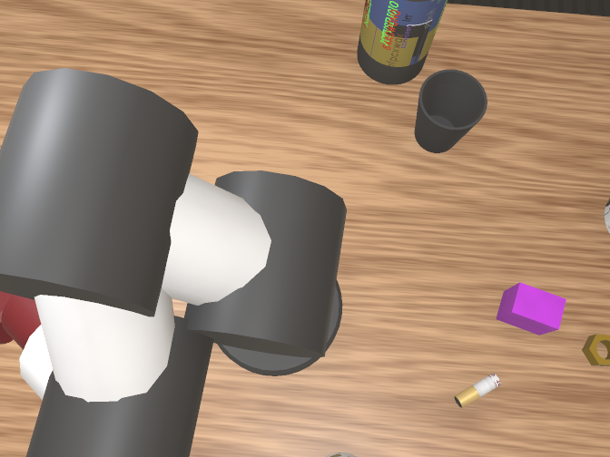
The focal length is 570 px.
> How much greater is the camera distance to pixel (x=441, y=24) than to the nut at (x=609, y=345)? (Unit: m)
About 0.132 m
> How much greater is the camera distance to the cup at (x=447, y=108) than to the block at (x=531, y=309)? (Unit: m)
About 0.100 m
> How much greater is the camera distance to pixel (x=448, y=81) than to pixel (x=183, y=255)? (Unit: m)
About 0.292 m
